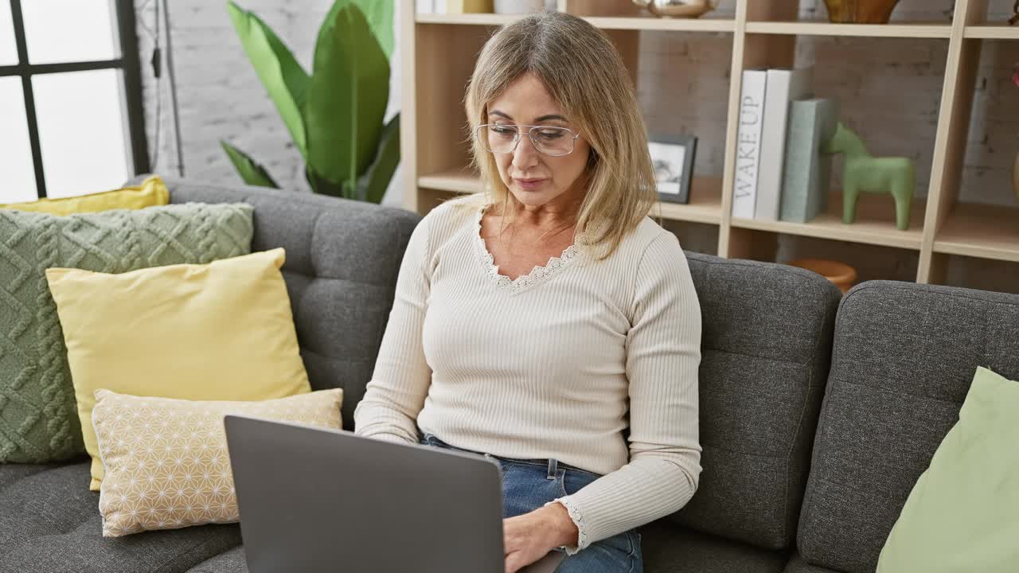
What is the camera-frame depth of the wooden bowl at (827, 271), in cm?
222.5
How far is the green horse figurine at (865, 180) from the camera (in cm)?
207.0
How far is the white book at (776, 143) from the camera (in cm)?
209.0
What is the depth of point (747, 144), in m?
2.111
